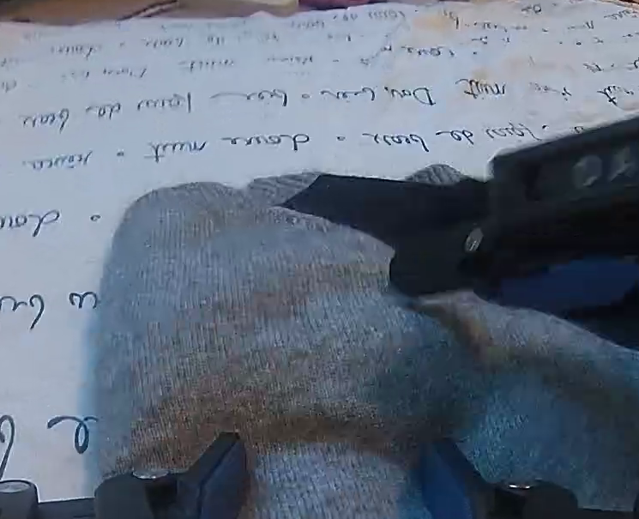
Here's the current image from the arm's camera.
- depth reading for pixel (314, 105): 419 mm
- measured depth of pixel (466, 387): 160 mm
- depth of pixel (274, 419): 150 mm
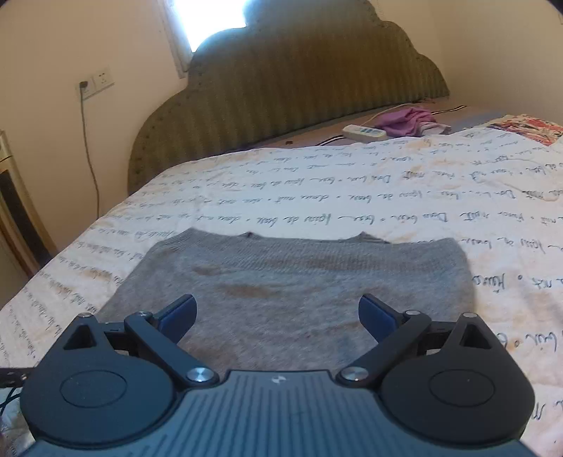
- depth reading for pixel (149, 236): 467 mm
- measured depth of pixel (195, 244): 386 mm
- depth of pixel (63, 245): 844 mm
